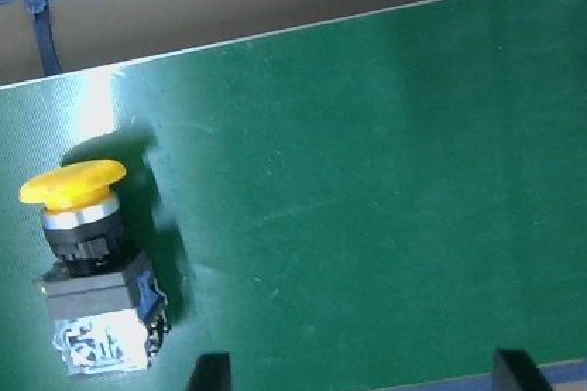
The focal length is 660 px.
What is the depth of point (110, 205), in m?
0.26
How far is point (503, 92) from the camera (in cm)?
25.1
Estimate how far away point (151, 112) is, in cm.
26.1
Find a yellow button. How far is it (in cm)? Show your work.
Position in the image: (75, 187)
Endpoints: (23, 201), (126, 172)
Size in pixels = sqrt((126 - 23)^2 + (201 - 172)^2) = 107 px
Real size: about 3.9 cm
Depth = focal length * real size / size in pixels = 660 * 3.9 / 107 = 24.1 cm
